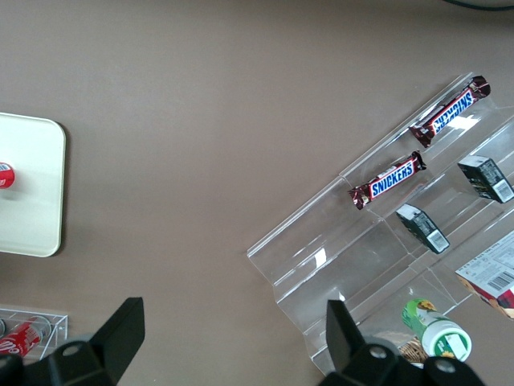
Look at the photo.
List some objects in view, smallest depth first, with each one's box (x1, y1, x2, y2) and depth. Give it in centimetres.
small black box: [396, 204, 450, 254]; 46.4 cm
chocolate bar: [349, 151, 426, 210]; 53.4 cm
clear plastic display rack: [247, 73, 514, 374]; 60.1 cm

